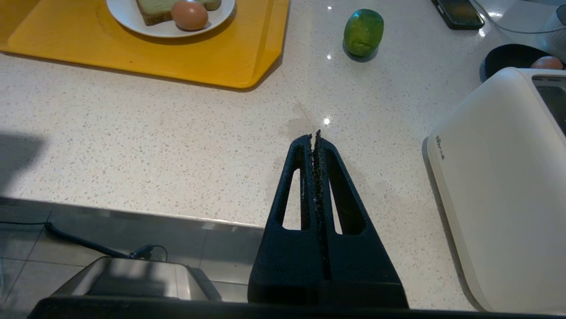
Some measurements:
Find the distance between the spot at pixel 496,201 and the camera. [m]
Maybe 0.27 metres.
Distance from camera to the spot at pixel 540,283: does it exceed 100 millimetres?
yes
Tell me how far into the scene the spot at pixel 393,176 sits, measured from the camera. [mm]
It's about 361 millimetres away.
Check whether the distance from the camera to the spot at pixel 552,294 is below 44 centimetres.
yes
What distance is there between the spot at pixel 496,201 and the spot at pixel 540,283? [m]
Approximately 0.07 metres.
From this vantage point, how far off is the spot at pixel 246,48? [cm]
About 46 centimetres from the camera.
